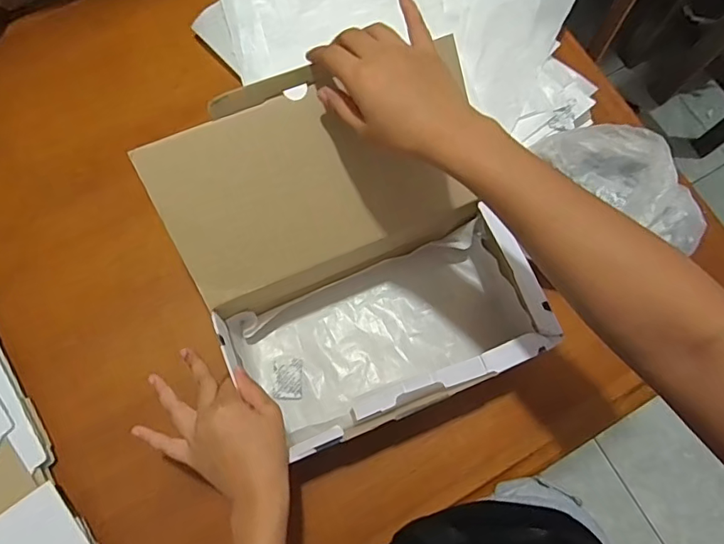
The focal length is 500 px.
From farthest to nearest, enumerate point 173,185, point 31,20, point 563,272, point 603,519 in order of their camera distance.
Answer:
point 603,519 → point 31,20 → point 173,185 → point 563,272

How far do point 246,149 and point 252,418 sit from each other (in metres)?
0.214

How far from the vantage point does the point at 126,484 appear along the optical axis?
51.4cm

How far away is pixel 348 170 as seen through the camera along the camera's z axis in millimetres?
427

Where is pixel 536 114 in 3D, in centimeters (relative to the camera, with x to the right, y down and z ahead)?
(19.5, -17.6, 55.7)

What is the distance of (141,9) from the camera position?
2.098 feet

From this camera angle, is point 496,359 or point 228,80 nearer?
point 496,359

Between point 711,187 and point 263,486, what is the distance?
1376 millimetres

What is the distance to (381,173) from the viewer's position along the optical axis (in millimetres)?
429

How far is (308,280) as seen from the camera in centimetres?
47.6

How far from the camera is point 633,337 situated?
30.0cm

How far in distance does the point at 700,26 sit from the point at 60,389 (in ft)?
4.898

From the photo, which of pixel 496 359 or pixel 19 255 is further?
pixel 19 255

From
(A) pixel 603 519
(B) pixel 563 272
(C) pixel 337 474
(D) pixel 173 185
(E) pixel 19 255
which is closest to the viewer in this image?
(B) pixel 563 272

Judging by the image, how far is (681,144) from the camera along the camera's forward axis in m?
1.446

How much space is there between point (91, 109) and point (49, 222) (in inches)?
5.66

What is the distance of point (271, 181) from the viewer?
1.381ft

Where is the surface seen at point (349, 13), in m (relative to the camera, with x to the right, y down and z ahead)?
(-0.014, -0.303, 0.587)

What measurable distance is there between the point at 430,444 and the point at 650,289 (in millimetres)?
292

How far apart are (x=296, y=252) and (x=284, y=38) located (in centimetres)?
30.3

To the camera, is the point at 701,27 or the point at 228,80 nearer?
the point at 228,80

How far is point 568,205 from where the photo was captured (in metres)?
0.310

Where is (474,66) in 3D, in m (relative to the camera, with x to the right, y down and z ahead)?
(0.132, -0.240, 0.585)
